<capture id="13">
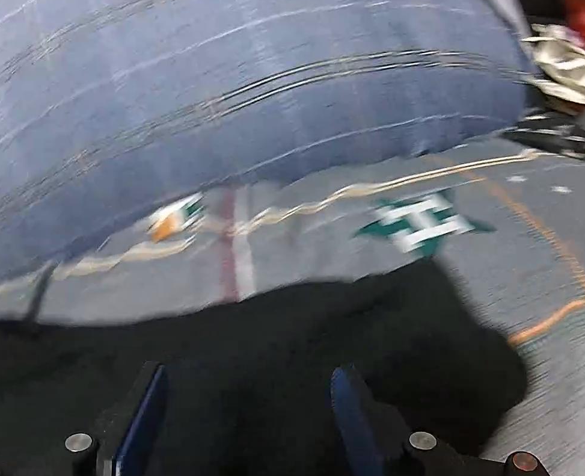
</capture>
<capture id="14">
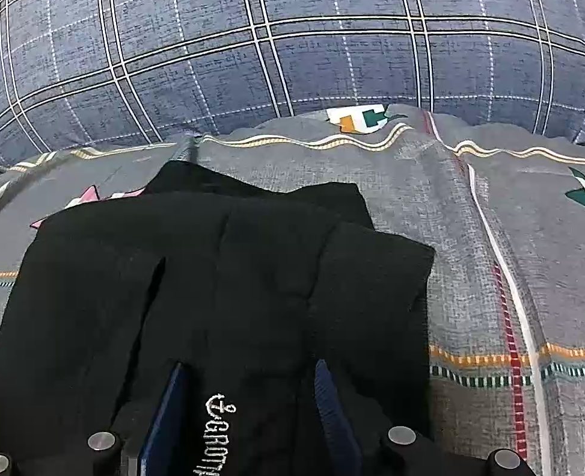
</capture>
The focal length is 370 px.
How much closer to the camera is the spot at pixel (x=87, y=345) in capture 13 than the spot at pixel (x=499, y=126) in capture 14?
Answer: 120 mm
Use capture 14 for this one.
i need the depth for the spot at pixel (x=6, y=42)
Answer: 309 mm
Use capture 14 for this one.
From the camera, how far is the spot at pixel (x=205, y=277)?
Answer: 119 mm
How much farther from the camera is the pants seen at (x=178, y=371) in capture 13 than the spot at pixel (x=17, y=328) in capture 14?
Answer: 61 mm
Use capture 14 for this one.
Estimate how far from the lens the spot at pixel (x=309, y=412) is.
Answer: 94 mm
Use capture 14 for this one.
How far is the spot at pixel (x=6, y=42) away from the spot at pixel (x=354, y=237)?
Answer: 480 mm
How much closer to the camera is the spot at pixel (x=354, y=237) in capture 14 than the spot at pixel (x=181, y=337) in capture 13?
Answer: 70 mm
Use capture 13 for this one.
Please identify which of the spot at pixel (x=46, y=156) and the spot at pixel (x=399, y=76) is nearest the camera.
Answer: the spot at pixel (x=46, y=156)
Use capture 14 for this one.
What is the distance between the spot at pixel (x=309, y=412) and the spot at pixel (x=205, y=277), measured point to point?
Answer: 55 mm
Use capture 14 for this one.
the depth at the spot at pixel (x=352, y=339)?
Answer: 113 mm
